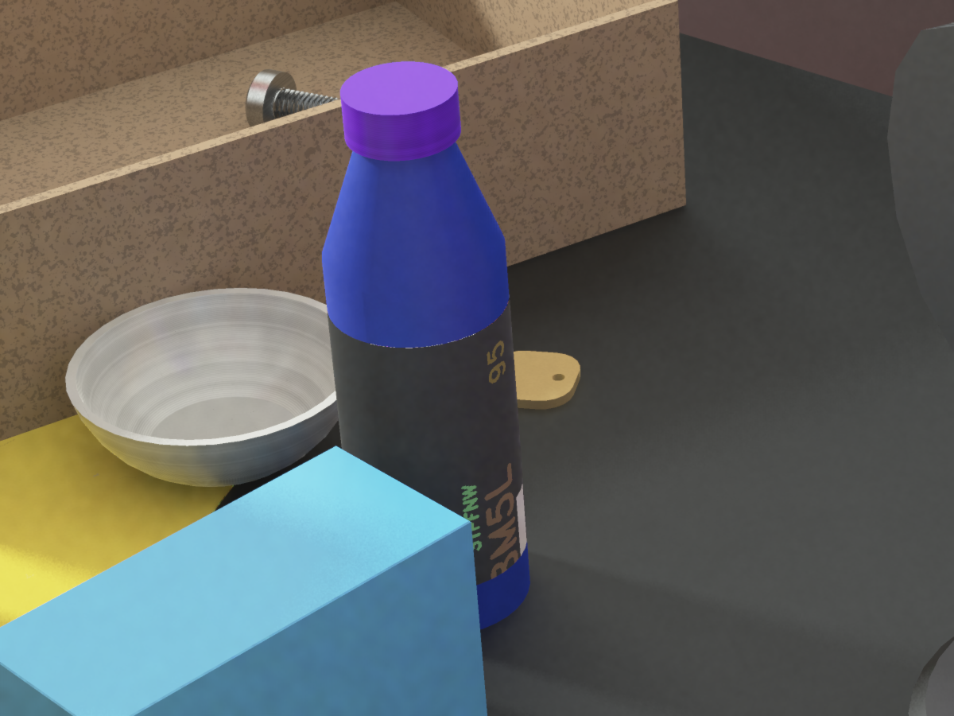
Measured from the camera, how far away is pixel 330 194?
100.4 centimetres

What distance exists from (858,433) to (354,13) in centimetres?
34.3

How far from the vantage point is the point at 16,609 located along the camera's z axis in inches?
35.68

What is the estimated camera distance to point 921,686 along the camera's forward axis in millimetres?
795

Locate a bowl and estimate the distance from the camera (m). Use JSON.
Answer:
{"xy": [209, 385], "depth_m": 0.989}

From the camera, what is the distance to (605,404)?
978mm

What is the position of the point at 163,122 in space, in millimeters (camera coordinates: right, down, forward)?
(-112, -84, 1150)

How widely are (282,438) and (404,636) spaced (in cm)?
13.5

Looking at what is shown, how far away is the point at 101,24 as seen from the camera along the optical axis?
116.4cm

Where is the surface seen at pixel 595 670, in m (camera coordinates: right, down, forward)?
(0.032, 0.083, 0.865)

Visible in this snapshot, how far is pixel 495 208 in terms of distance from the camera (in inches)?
40.92

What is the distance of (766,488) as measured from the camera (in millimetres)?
933

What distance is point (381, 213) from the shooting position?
0.823m

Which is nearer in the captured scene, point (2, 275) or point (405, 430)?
point (405, 430)

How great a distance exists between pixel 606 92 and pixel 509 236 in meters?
0.056

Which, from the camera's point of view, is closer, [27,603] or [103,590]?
[103,590]

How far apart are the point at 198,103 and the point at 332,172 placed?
0.173 meters

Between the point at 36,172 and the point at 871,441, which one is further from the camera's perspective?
the point at 36,172
